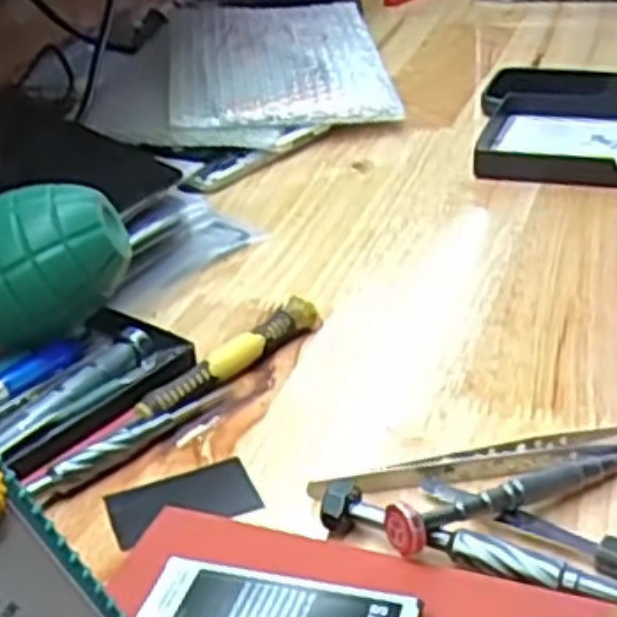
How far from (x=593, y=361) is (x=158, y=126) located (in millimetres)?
340

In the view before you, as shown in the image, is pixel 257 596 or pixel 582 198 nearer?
pixel 257 596

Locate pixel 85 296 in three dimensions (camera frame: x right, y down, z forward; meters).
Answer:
(-0.090, -0.005, 0.400)

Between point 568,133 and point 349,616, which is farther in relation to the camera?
point 568,133

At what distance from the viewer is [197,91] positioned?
67.7 cm

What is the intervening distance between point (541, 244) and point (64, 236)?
0.778 ft

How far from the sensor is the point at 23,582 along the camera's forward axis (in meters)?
0.214

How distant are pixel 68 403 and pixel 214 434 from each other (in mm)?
58

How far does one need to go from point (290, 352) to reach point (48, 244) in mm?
111

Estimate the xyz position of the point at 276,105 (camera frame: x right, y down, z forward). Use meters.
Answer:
(-0.021, -0.131, 0.652)

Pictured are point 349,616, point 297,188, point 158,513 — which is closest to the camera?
point 349,616

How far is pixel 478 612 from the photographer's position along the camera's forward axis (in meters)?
0.283

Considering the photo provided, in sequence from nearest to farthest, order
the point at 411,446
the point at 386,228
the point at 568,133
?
the point at 411,446 < the point at 386,228 < the point at 568,133

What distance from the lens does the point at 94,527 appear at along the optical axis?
1.106ft

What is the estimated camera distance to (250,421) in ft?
1.262

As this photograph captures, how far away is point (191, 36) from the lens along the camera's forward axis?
777 millimetres

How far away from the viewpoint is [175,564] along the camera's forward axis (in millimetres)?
301

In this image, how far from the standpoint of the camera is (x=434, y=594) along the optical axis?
28.9 cm

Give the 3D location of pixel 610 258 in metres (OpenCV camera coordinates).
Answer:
(0.146, -0.023, 0.485)

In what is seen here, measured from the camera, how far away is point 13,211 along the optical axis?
0.391 m

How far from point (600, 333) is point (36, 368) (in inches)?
9.34

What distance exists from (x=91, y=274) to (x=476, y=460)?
0.551 ft

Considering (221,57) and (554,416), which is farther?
(221,57)
